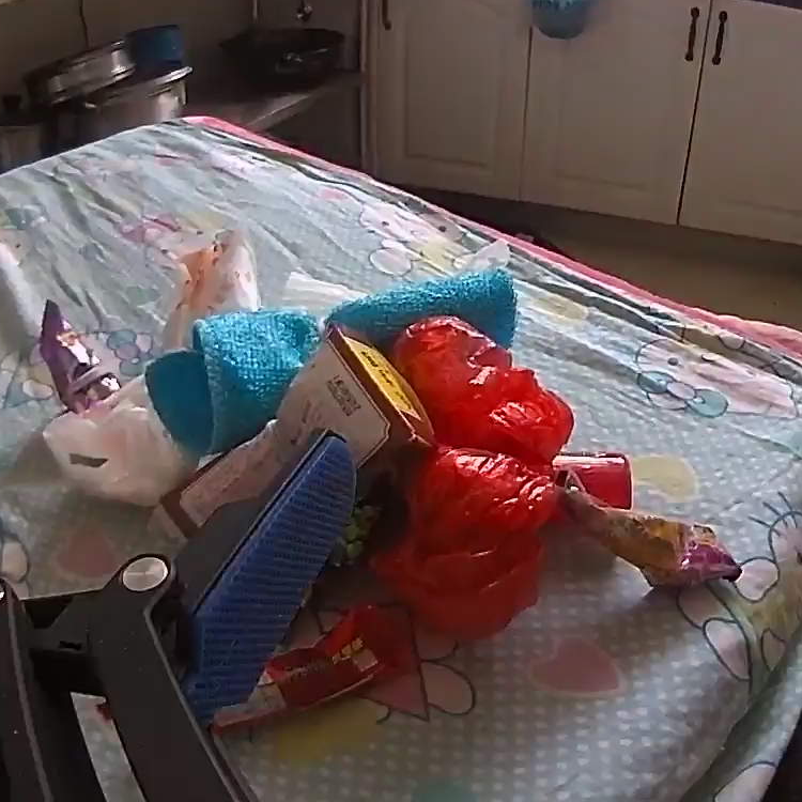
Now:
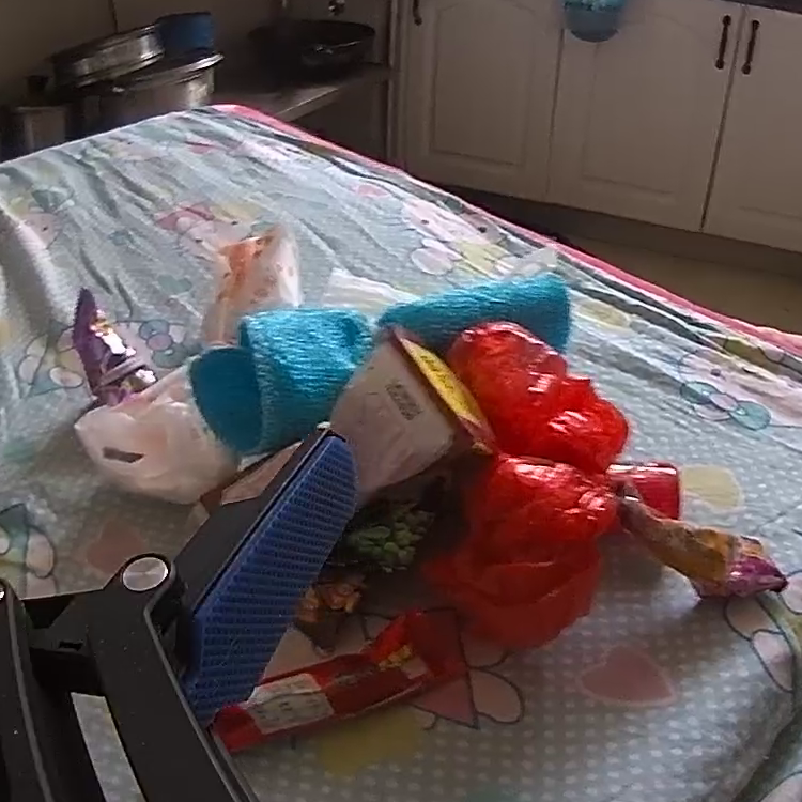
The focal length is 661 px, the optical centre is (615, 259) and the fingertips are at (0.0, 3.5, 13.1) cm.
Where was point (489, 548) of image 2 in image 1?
[429, 540]
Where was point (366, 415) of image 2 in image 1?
[308, 412]
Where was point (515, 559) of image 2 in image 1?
[455, 551]
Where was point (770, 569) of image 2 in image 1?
[723, 557]
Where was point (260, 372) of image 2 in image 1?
[210, 373]
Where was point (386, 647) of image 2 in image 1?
[339, 640]
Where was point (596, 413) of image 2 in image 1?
[538, 404]
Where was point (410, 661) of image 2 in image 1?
[360, 654]
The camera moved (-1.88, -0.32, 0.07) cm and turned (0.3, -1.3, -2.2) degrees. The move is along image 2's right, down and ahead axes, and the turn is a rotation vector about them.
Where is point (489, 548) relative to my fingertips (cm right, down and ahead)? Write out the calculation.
In image 1: (429, 540)
Lens distortion: too large to triangulate
Depth by eye ≈ 19.6 cm
Right of the camera ≈ -4.1 cm
Down from the camera ≈ 9.3 cm
Offset = (right, down, depth) − fingertips = (-4.1, 9.3, 19.6) − (0.0, 3.5, 13.1) = (-4.1, 5.8, 6.5) cm
If I closed now, would that point be between the fingertips? no
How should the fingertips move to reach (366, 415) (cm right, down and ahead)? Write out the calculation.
In image 1: (308, 412)
Lens distortion: too large to triangulate
Depth by eye ≈ 20.6 cm
Right of the camera ≈ -8.4 cm
Down from the camera ≈ 5.2 cm
Offset = (right, down, depth) − fingertips = (-8.4, 5.2, 20.6) − (0.0, 3.5, 13.1) = (-8.4, 1.7, 7.5) cm
If I closed now, would that point be between the fingertips? no
